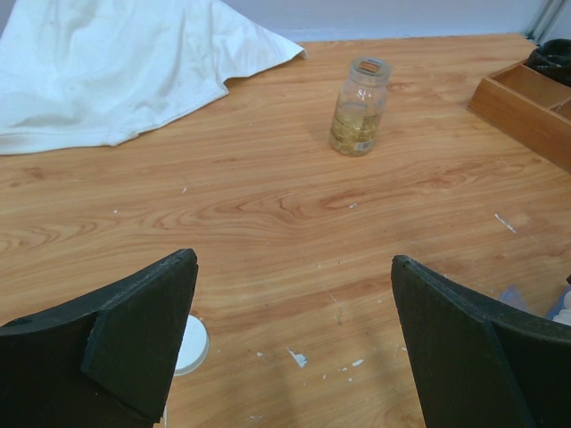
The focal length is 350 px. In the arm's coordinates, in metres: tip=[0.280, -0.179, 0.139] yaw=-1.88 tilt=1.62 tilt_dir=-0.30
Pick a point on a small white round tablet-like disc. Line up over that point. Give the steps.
Small white round tablet-like disc: at (193, 351)
Going straight down, the gripper lands at: (272, 366)
Offset right in the picture ≈ -0.054 m
Offset up in the picture ≈ 0.003 m
Picture right, in the arm's axes = (cos(yaw), sin(yaw)) = (cos(-1.88), sin(-1.88)) = (-0.304, -0.953)
Picture up, in the arm's axes = (-sin(yaw), cos(yaw)) = (0.953, -0.304)
Move = offset right × picture right + offset up × picture up = -0.054 × (-0.304, -0.953) + 0.003 × (0.953, -0.304) = (0.019, 0.051) m
Target = tip + move = (0.280, -0.179) + (0.019, 0.051) = (0.299, -0.128) m
Length of the move = √(0.019² + 0.051²) = 0.054 m
Already lined up (within 0.02 m)? 0.054 ≥ 0.02, so no
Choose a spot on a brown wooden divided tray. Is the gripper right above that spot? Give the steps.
Brown wooden divided tray: at (524, 102)
Going straight down, the gripper lands at: (272, 366)
Offset right in the picture ≈ 0.285 m
Offset up in the picture ≈ 0.306 m
Picture right, in the arm's axes = (cos(yaw), sin(yaw)) = (cos(-1.88), sin(-1.88)) = (-0.304, -0.953)
Picture up, in the arm's axes = (-sin(yaw), cos(yaw)) = (0.953, -0.304)
Move = offset right × picture right + offset up × picture up = 0.285 × (-0.304, -0.953) + 0.306 × (0.953, -0.304) = (0.205, -0.365) m
Target = tip + move = (0.280, -0.179) + (0.205, -0.365) = (0.485, -0.544) m
Length of the move = √(0.205² + (-0.365)²) = 0.419 m
Lined up (within 0.02 m)? 0.419 ≥ 0.02, so no
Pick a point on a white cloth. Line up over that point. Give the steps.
White cloth: at (98, 71)
Going straight down, the gripper lands at: (272, 366)
Offset right in the picture ≈ -0.220 m
Offset up in the picture ≈ 0.296 m
Picture right, in the arm's axes = (cos(yaw), sin(yaw)) = (cos(-1.88), sin(-1.88)) = (-0.304, -0.953)
Picture up, in the arm's axes = (-sin(yaw), cos(yaw)) = (0.953, -0.304)
Move = offset right × picture right + offset up × picture up = -0.220 × (-0.304, -0.953) + 0.296 × (0.953, -0.304) = (0.349, 0.120) m
Target = tip + move = (0.280, -0.179) + (0.349, 0.120) = (0.629, -0.059) m
Length of the move = √(0.349² + 0.120²) = 0.369 m
Already lined up (within 0.02 m)? 0.369 ≥ 0.02, so no
